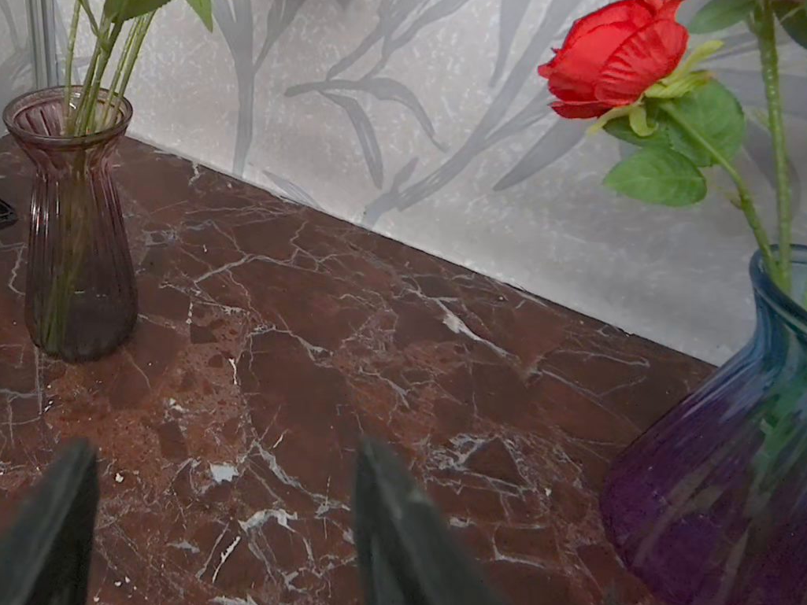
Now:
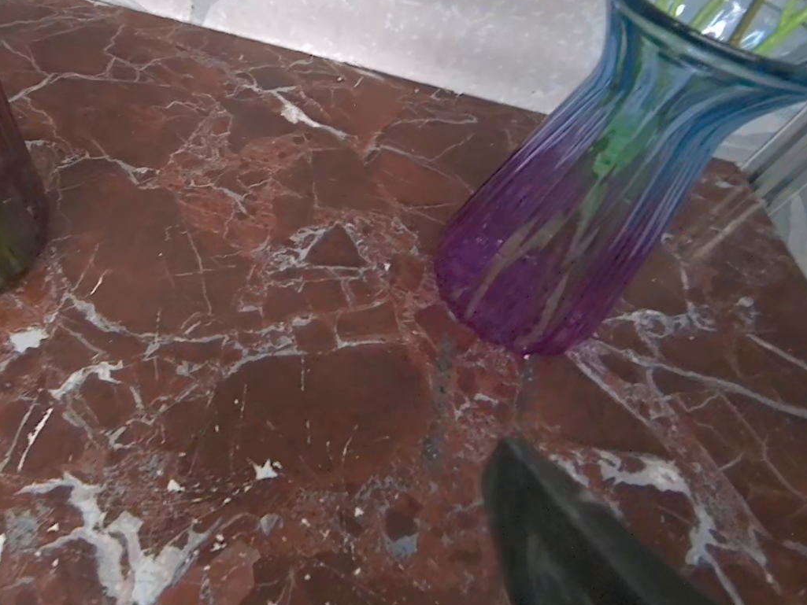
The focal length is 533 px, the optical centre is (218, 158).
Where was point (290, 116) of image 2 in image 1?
[452, 325]
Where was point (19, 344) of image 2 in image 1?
[216, 475]
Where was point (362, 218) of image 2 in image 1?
[522, 437]
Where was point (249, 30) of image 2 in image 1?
[415, 240]
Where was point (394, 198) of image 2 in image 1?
[557, 425]
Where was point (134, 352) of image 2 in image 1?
[307, 508]
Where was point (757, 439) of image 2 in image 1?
out of view
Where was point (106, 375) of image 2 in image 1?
[284, 522]
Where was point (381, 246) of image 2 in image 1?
[542, 470]
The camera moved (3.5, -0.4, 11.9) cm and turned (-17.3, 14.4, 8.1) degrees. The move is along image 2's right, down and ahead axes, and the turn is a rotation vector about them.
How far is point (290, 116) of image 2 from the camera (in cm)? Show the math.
In image 1: (452, 325)
Lens distortion: small, but non-square pixels can throw off triangulation
Estimated depth ≈ 49.7 cm
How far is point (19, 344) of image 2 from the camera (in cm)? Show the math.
In image 1: (216, 475)
Lens distortion: small, but non-square pixels can throw off triangulation
Estimated depth ≈ 32.4 cm
